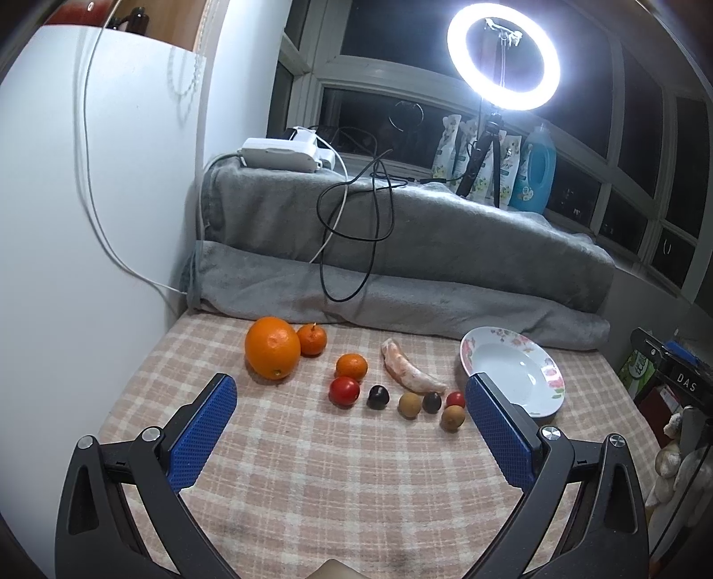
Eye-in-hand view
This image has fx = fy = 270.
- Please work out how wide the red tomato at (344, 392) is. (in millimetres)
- 33 millimetres.
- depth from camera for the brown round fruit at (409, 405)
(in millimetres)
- 275 millimetres.
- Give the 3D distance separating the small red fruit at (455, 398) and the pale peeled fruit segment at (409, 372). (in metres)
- 0.064 metres.
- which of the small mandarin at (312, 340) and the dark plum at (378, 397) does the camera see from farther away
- The small mandarin.
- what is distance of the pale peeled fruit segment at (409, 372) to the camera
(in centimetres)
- 31.0 centimetres.
